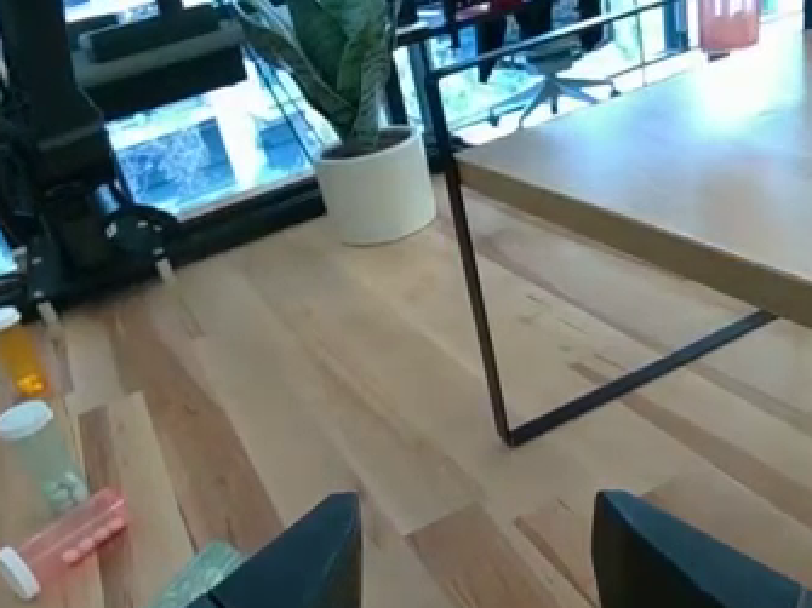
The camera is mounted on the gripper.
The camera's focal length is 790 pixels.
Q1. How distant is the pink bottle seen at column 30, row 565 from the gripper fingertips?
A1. Around 326 millimeters to the pink bottle seen at column 30, row 565.

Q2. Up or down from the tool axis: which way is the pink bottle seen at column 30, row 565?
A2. In the gripper's frame, the vertical direction toward the pink bottle seen at column 30, row 565 is down.

